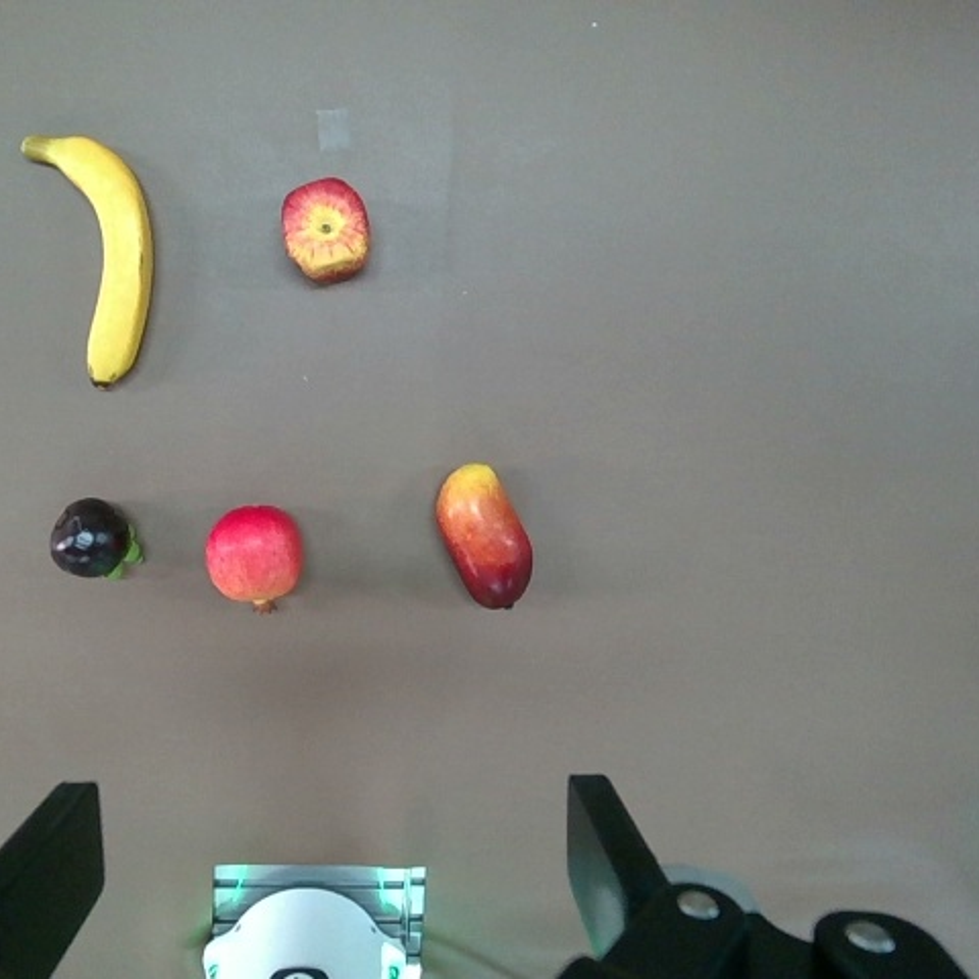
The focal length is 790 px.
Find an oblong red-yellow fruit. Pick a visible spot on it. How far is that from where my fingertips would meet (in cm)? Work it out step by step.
Where the fingertips would meet: at (340, 797), depth ≈ 16.4 cm
Oblong red-yellow fruit: at (480, 529), depth ≈ 61.8 cm
Forward = object depth - fingertip depth = 61.8 - 16.4 = 45.4 cm
Right of the fingertips ≈ 8.1 cm
Down from the fingertips ≈ -3.8 cm
Straight-line distance = sqrt(forward^2 + right^2 + down^2) = sqrt(45.4^2 + 8.1^2 + (-3.8)^2) = 46.3 cm
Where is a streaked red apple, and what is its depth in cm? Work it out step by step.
Location: (327, 223)
Edges: (316, 179), (336, 279)
Apparent size = sqrt((336 - 316)^2 + (279 - 179)^2) = 102 px
Actual size ≈ 7.1 cm
Distance = focal length * actual size / apparent size = 790 * 7.1 / 102 = 55.0 cm
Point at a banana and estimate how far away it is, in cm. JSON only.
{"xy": [82, 158], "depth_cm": 58.4}
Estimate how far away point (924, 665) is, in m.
0.722
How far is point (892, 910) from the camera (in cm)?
77.5
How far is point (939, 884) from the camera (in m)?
0.771
